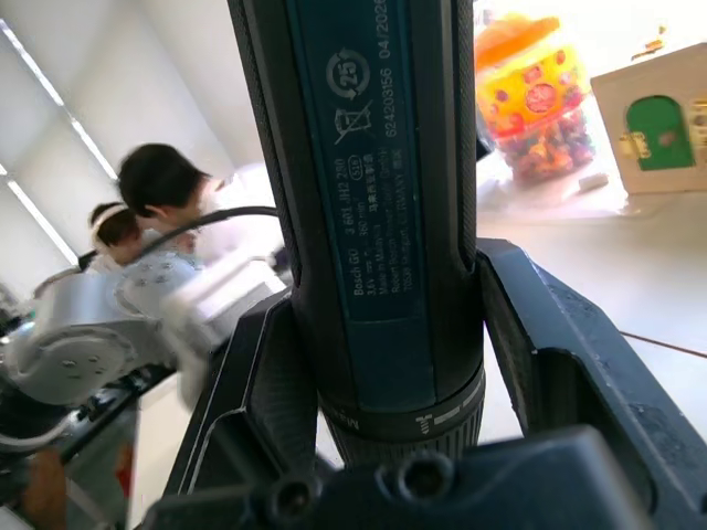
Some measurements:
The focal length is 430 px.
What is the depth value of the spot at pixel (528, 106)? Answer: 52.7 centimetres.
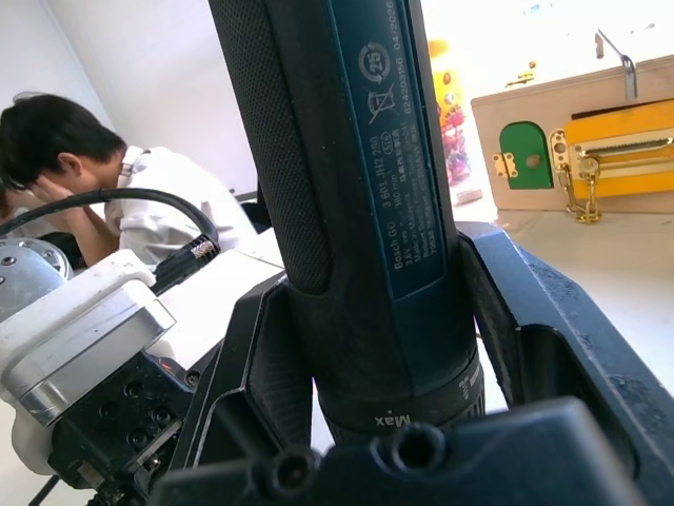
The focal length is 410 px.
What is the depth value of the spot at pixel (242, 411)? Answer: 6.2 centimetres.
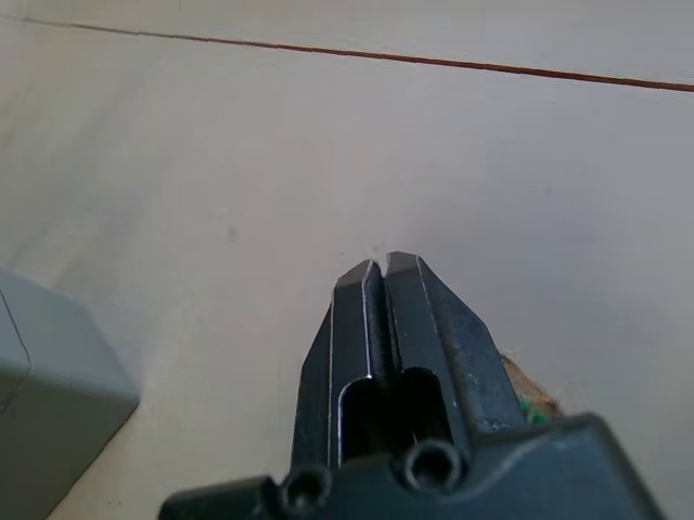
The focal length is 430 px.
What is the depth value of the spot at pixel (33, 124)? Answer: 29.9 centimetres.
